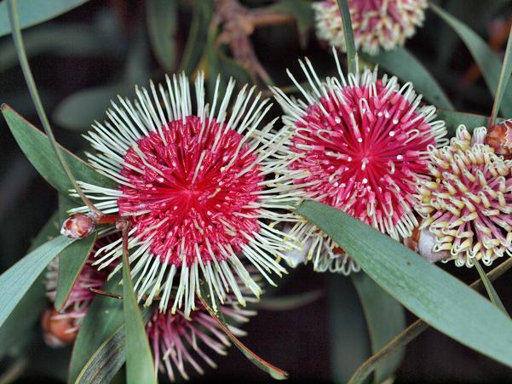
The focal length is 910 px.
- What is the distance between the camera and the green leaf at (411, 74)? (in centimetres) Number only.
= 27.6
- How far away does the hakea flower at (192, 190) sit from the point where this was shot? (in centimetres) Number only.
= 22.2
- Now find how far the flower bud at (57, 329) is from the green leaf at (411, 74). (in centimetres) Number only.
= 13.1
- does the crimson flower center at (364, 153) sit further than 40cm away from the lens
= No.
- Which sits closer to the camera, the seed capsule at (77, 226) or the flower bud at (57, 329), in this frame?
= seed capsule
- What's the 3D distance the hakea flower at (192, 190) to point (239, 47)? (in centimetres) Number only.
= 9.8
- Quick one: depth of point (4, 163)? (in centimetres) Number only.
= 36.6
- Is the gap between the camera and point (466, 151) smaller than 16cm?
= No.
